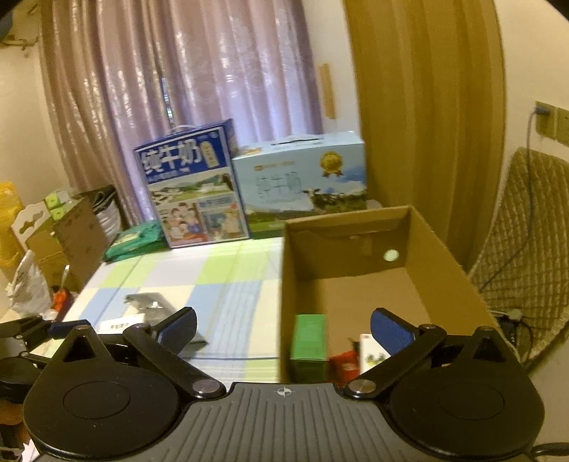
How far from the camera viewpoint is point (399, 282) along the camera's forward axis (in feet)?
1.433

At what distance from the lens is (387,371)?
2.41 inches

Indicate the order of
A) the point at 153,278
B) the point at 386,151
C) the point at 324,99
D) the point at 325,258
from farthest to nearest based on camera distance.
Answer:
1. the point at 324,99
2. the point at 386,151
3. the point at 153,278
4. the point at 325,258

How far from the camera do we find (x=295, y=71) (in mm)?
1157

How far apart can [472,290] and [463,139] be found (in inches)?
23.50

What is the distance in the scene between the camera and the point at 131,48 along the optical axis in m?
1.019

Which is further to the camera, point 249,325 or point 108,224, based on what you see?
point 108,224

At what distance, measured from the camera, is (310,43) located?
105.4 centimetres

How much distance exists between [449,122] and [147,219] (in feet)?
5.693

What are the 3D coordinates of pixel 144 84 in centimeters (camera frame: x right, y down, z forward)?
(-78.7, -92.3, 115.3)

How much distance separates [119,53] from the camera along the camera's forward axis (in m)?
1.027

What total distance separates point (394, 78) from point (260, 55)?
93.5cm

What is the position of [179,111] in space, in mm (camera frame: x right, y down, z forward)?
(-583, -757, 1273)

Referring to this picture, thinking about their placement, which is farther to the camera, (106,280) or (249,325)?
(106,280)

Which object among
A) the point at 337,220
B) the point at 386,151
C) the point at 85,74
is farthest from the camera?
the point at 85,74

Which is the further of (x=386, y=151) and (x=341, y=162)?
(x=386, y=151)

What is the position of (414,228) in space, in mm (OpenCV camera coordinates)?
(211, -29, 391)

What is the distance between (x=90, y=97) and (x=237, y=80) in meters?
0.969

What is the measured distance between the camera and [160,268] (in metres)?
0.597

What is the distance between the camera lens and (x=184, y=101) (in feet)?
4.130

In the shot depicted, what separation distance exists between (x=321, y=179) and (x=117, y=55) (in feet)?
5.030

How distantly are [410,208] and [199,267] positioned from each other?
44.9cm

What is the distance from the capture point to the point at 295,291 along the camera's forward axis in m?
0.422
